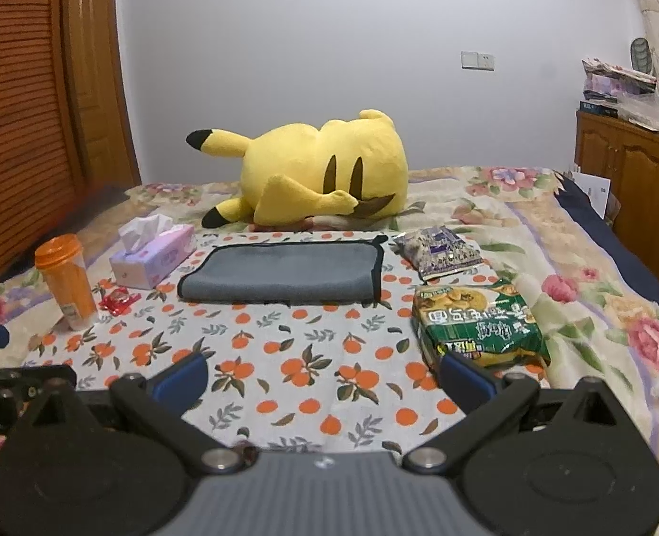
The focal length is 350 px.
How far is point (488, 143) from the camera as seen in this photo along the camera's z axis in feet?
5.41

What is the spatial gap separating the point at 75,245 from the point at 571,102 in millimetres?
2162

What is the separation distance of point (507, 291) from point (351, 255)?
0.869 feet

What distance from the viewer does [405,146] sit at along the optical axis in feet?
5.68

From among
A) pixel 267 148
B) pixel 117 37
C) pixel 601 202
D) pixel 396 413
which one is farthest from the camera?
pixel 117 37

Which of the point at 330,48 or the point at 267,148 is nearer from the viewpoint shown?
the point at 267,148

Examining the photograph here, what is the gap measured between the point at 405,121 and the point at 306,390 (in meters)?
1.64

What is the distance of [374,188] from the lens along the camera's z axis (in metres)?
0.73

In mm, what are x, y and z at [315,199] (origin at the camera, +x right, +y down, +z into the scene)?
(-29, -139, 708)

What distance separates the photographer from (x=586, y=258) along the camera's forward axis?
572 millimetres

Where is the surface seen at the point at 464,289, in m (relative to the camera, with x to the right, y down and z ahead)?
(0.169, 0.027, 0.419)

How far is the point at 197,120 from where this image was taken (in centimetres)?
178.9

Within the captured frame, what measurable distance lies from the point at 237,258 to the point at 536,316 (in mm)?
495

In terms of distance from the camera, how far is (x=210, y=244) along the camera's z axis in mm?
700

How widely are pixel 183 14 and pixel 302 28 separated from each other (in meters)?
0.72

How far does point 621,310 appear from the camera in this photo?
425 millimetres

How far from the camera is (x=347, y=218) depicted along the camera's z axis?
0.80 m

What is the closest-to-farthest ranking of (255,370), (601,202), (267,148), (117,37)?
(255,370) → (267,148) → (601,202) → (117,37)

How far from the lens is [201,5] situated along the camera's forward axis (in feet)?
4.74

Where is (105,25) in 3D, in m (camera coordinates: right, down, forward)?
(-1.310, -1.431, 1.379)

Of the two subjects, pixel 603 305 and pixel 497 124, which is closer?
pixel 603 305

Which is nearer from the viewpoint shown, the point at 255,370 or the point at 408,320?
the point at 255,370

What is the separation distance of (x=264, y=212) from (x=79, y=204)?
25.73 inches
